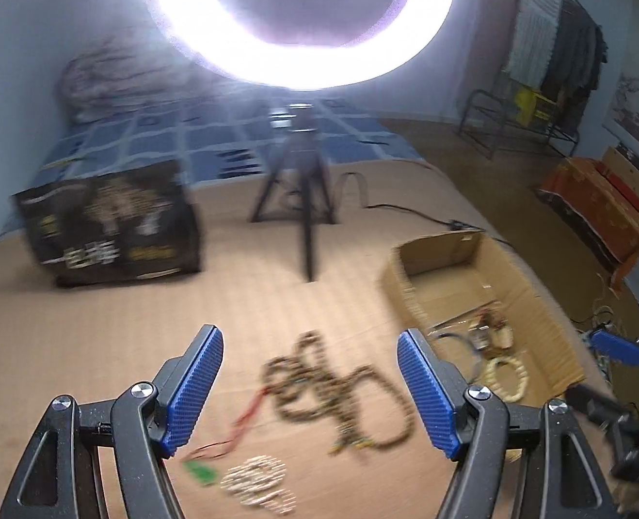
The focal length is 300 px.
- please estimate depth for the surface at (276, 412)
In millimetres, please. Tell me briefly.
- Roughly 248 mm from the viewpoint.
- whether the surface at (491, 284) is farther from the viewer than the surface at (558, 250)
Yes or no?
- No.
- Work out how far the surface at (474, 368) is from the camera's viewpoint. In millimetres, please. Tell me briefly.
- 290 mm from the camera.
